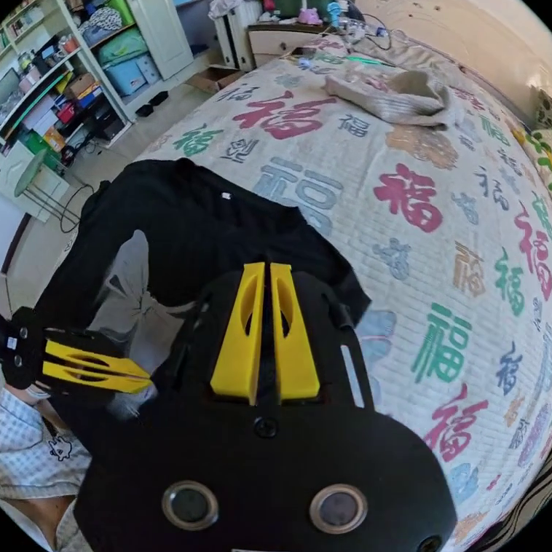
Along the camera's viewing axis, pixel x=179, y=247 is 35 centimetres out.
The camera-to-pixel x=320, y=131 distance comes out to 42 centimetres.
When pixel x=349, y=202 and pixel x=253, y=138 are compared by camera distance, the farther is pixel x=253, y=138.
